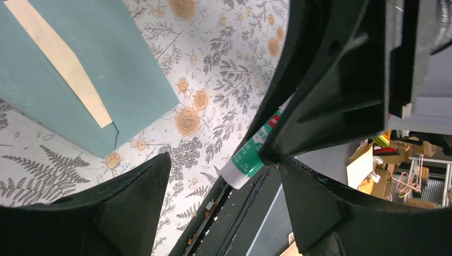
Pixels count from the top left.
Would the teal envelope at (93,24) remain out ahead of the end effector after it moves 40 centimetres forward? no
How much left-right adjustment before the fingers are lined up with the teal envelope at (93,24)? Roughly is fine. Around 15 centimetres to the left.
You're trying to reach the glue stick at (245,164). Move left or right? Right, no doubt.
